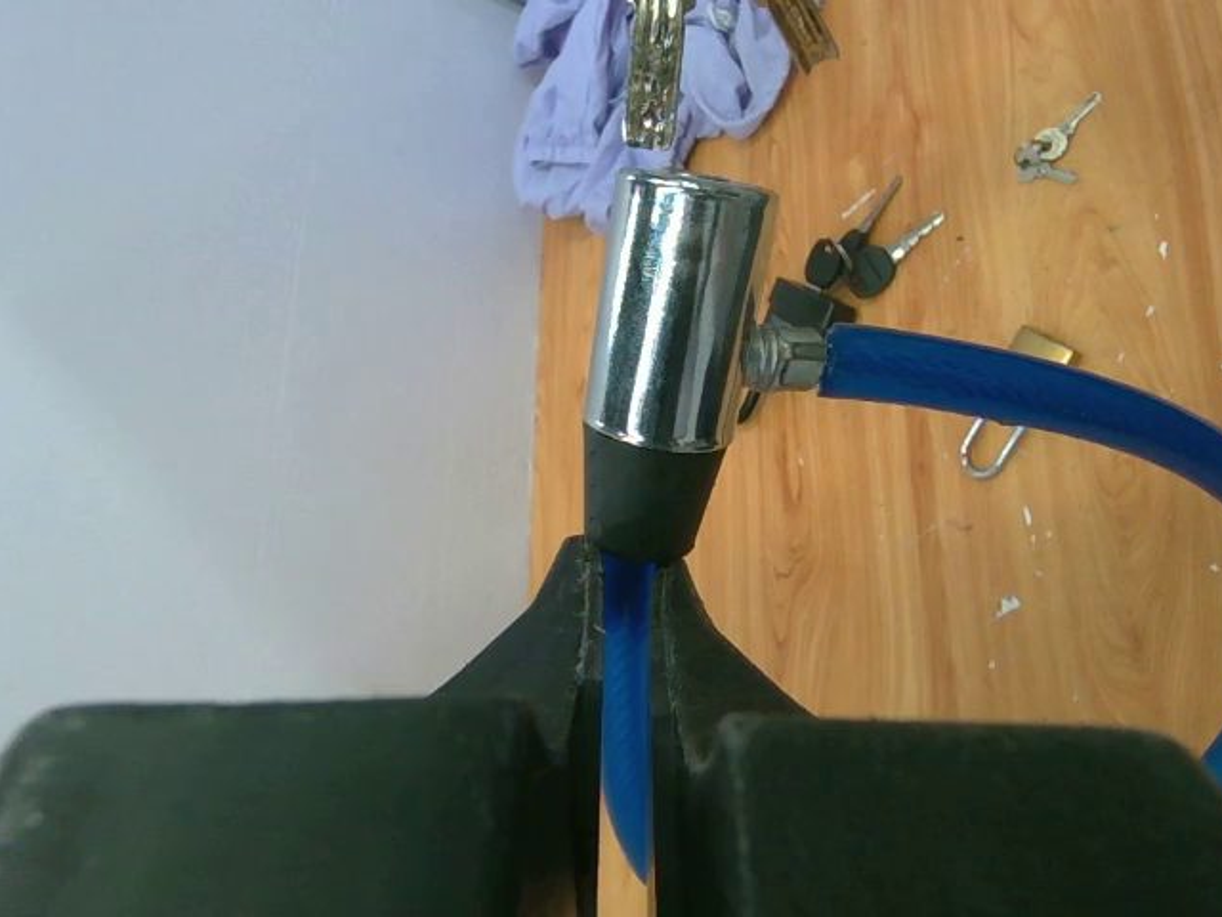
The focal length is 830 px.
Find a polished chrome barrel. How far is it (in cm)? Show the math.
Pixel: (690, 220)
Edges: (654, 447), (700, 175)
Size in pixels = √((700 − 654)² + (447 − 175)²) = 276 px
True size ≈ 3.9 cm
Depth = focal length × true size ÷ size in pixels = 830 × 3.9 ÷ 276 = 11.7 cm
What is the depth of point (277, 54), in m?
0.73
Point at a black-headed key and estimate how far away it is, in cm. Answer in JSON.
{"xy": [875, 262], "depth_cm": 46.6}
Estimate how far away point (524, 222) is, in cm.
85.1
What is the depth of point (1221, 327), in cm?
32.0
